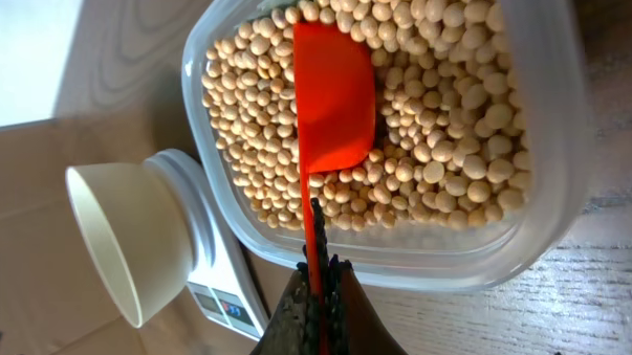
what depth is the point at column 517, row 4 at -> about 70 millimeters
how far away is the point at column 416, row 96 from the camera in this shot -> about 106 millimeters
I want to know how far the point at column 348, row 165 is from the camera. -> about 124 millimeters
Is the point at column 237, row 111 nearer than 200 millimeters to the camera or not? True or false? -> true
